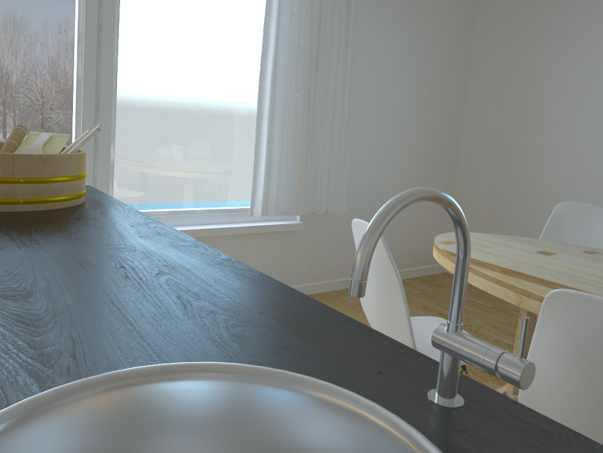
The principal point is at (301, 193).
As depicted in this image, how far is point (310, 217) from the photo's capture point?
3683 millimetres

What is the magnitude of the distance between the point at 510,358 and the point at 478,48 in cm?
439

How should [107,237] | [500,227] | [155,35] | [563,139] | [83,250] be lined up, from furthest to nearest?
[500,227]
[563,139]
[155,35]
[107,237]
[83,250]

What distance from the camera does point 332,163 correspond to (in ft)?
11.9

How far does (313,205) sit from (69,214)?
7.87 feet

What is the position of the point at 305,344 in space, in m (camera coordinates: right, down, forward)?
(0.00, 0.18, 0.62)

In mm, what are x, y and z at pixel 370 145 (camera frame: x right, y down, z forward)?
(516, -357, 3923)

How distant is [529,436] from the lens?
47cm

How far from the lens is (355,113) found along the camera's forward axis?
379cm

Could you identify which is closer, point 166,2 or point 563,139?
point 166,2

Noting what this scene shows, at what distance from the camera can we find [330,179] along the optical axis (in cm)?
363

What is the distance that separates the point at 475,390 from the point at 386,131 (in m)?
3.56

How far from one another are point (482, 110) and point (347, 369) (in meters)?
4.20

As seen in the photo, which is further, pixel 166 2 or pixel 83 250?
pixel 166 2

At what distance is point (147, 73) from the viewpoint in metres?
2.93

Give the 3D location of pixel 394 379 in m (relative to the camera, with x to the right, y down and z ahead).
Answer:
(0.10, 0.20, 0.55)

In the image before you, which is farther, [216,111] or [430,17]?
[430,17]

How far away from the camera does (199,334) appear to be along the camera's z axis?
627 mm

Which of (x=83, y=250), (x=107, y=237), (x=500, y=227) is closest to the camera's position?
(x=83, y=250)

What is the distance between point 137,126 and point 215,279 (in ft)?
7.53

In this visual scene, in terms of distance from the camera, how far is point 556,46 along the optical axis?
3.89 meters

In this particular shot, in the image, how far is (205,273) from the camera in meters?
0.87

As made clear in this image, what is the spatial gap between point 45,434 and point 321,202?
3.15m
